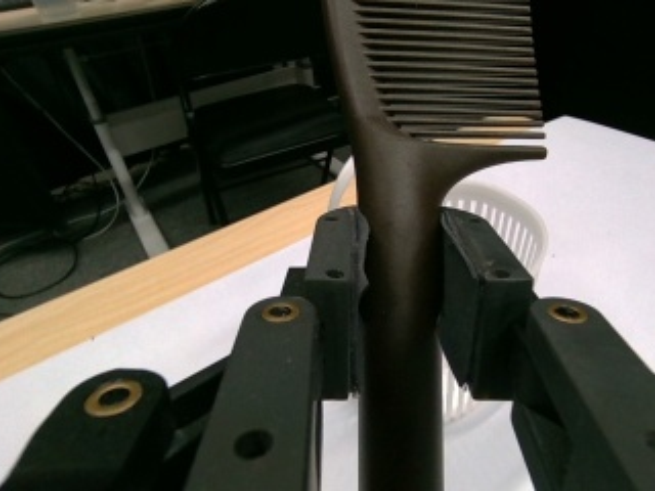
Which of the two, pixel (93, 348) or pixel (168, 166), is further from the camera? It would be pixel (168, 166).
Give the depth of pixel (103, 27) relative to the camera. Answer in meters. I'd say 0.905m.
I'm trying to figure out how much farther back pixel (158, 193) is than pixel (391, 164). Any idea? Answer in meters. 1.741m more distance.
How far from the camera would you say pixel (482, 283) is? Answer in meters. Around 0.075m.
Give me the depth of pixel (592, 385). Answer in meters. Maybe 0.054m.
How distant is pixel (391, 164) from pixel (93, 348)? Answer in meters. Close to 0.313m.
